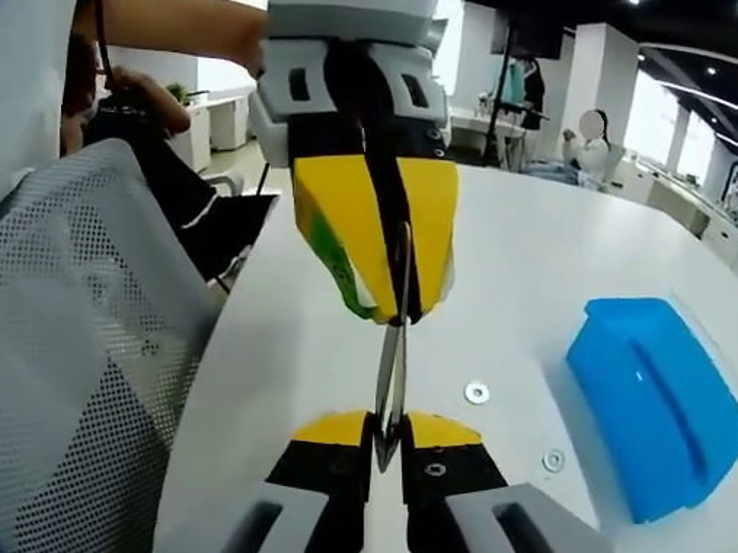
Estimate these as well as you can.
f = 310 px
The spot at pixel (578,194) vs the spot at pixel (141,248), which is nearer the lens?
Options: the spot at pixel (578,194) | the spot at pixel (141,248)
the spot at pixel (141,248)
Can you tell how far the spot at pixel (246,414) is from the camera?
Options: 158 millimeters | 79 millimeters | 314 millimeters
158 millimeters
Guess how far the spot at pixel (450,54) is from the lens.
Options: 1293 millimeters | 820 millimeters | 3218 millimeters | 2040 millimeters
3218 millimeters
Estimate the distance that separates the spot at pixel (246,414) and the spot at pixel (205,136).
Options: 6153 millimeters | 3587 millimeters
3587 millimeters
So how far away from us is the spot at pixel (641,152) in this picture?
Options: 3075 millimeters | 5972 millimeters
3075 millimeters
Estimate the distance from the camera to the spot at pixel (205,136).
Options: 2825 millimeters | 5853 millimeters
2825 millimeters
